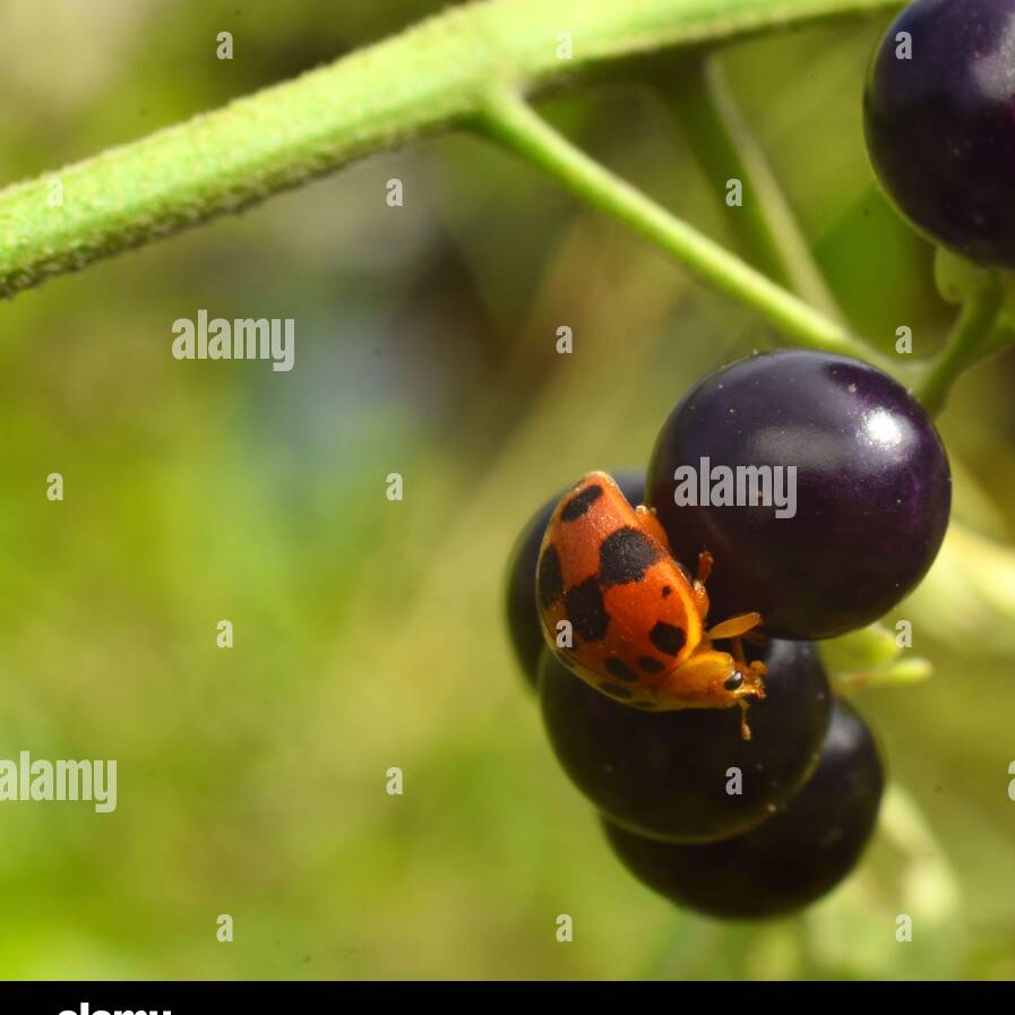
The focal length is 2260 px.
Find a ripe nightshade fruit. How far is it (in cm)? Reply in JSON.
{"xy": [819, 499], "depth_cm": 5.7}
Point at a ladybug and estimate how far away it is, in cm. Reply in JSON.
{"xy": [637, 608], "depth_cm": 5.8}
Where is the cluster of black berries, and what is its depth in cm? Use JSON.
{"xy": [798, 593], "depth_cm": 5.8}
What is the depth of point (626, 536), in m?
0.059
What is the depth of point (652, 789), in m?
0.062
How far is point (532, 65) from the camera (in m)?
0.067
